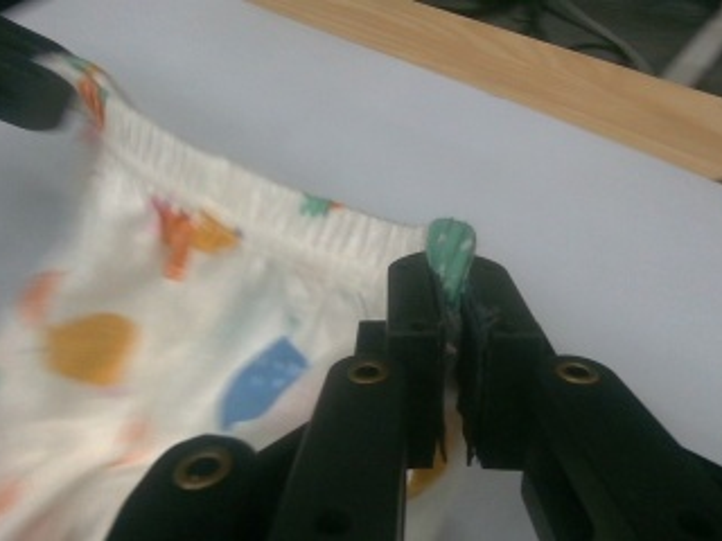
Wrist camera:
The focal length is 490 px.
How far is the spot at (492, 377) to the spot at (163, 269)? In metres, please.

A string stretched from the spot at (492, 377) to the spot at (163, 269) would measure 0.183 metres.

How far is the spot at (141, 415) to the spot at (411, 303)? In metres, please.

A string stretched from the spot at (141, 415) to the spot at (411, 303) would measure 0.146 metres.

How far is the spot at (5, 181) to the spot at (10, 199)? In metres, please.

A string stretched from the spot at (5, 181) to the spot at (10, 199) would measure 0.018 metres.

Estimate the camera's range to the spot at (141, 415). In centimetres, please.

From the lens, the spot at (141, 415) is about 19.0 centimetres away.

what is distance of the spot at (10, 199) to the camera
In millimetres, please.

Measured from the camera, the spot at (10, 199) is 295 millimetres away.

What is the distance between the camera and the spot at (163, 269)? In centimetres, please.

Looking through the camera, the spot at (163, 269) is about 22.3 centimetres away.

